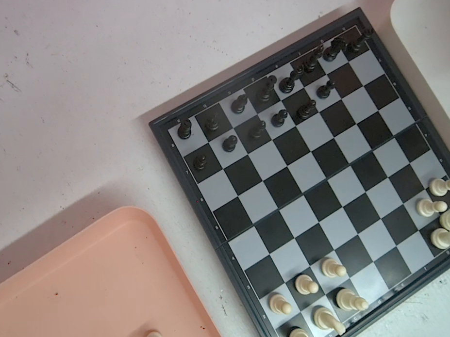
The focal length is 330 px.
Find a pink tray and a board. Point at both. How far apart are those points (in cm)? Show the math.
Pink tray: pixel (74, 311), depth ≈ 29.3 cm
Board: pixel (313, 191), depth ≈ 30.6 cm
Difference in the image plane ≈ 24.3 cm
Depth difference = 30.6 − 29.3 = 1.3 cm
Total distance = √(difference in the image plane² + depth difference²) = √(24.3² + 1.3²) = 24.3 cm
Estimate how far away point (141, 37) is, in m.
0.34
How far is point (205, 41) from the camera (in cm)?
34.2
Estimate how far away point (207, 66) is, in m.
0.34
